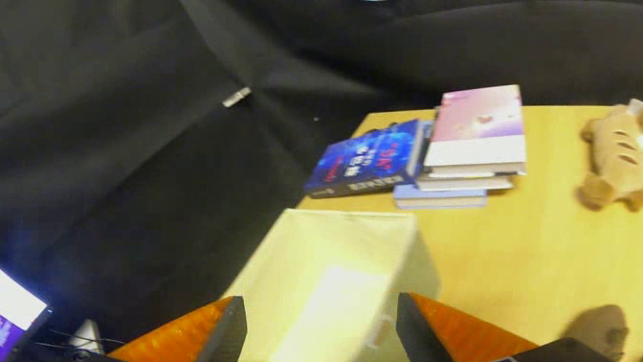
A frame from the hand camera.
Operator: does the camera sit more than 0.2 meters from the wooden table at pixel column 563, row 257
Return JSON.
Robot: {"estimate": true}
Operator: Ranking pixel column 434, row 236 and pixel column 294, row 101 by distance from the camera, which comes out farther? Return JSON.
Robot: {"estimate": "pixel column 294, row 101"}
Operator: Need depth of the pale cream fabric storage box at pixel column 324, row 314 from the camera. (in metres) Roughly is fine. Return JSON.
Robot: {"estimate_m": 0.45}
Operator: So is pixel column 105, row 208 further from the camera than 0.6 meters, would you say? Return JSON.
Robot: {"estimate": true}
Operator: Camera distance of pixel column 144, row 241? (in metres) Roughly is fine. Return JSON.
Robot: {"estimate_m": 0.87}
